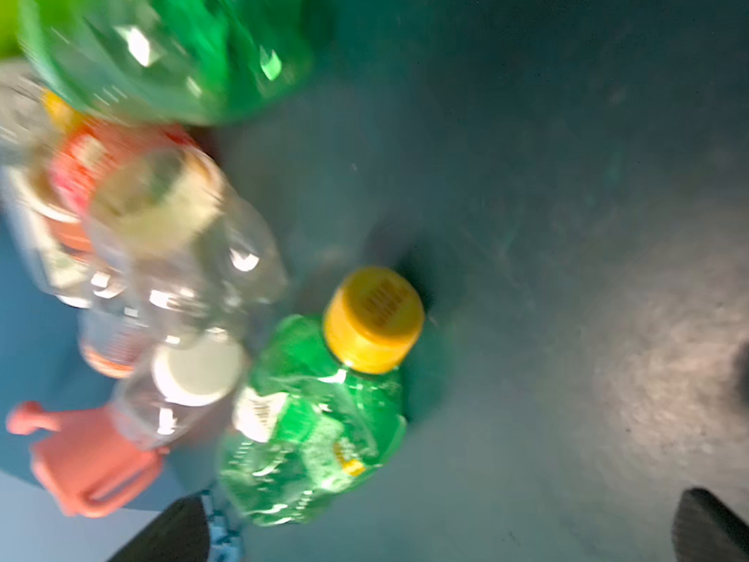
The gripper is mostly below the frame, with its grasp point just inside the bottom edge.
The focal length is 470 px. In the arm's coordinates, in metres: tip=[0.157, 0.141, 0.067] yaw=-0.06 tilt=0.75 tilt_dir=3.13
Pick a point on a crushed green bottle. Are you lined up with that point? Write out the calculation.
Crushed green bottle: pixel (321, 424)
Where the gripper would land if lowered vertically: (560, 361)
Gap right in the picture ≈ -0.079 m
Gap up in the picture ≈ -0.057 m
Picture right, in the arm's axes = (cos(yaw), sin(yaw)) = (cos(-0.06), sin(-0.06)) = (0.998, -0.060)
Picture up, in the arm's axes = (-sin(yaw), cos(yaw)) = (0.060, 0.998)
Move = gap right × picture right + gap up × picture up = -0.079 × (0.998, -0.060) + (-0.057) × (0.060, 0.998) = (-0.082, -0.052) m
New position = tip + move = (0.157, 0.141) + (-0.082, -0.052) = (0.075, 0.089) m
Distance to move = √((-0.082)² + (-0.052)²) = 0.097 m
Lined up (within 0.02 m)? 0.097 ≥ 0.02, so no
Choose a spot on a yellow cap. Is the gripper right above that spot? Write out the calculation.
Yellow cap: pixel (373, 315)
Where the gripper would land if lowered vertically: (560, 361)
Gap right in the picture ≈ -0.056 m
Gap up in the picture ≈ -0.002 m
Picture right, in the arm's axes = (cos(yaw), sin(yaw)) = (cos(-0.06), sin(-0.06)) = (0.998, -0.060)
Picture up, in the arm's axes = (-sin(yaw), cos(yaw)) = (0.060, 0.998)
Move = gap right × picture right + gap up × picture up = -0.056 × (0.998, -0.060) + (-0.002) × (0.060, 0.998) = (-0.056, 0.001) m
New position = tip + move = (0.157, 0.141) + (-0.056, 0.001) = (0.101, 0.142) m
Distance to move = √((-0.056)² + 0.001²) = 0.056 m
Lined up (within 0.02 m)? 0.056 ≥ 0.02, so no
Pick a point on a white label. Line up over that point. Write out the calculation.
White label: pixel (256, 410)
Where the gripper would land if lowered vertically: (560, 361)
Gap right in the picture ≈ -0.107 m
Gap up in the picture ≈ -0.060 m
Picture right, in the arm's axes = (cos(yaw), sin(yaw)) = (cos(-0.06), sin(-0.06)) = (0.998, -0.060)
Picture up, in the arm's axes = (-sin(yaw), cos(yaw)) = (0.060, 0.998)
Move = gap right × picture right + gap up × picture up = -0.107 × (0.998, -0.060) + (-0.060) × (0.060, 0.998) = (-0.110, -0.053) m
New position = tip + move = (0.157, 0.141) + (-0.110, -0.053) = (0.047, 0.088) m
Distance to move = √((-0.110)² + (-0.053)²) = 0.122 m
Lined up before the move (within 0.02 m)? 0.122 ≥ 0.02, so no
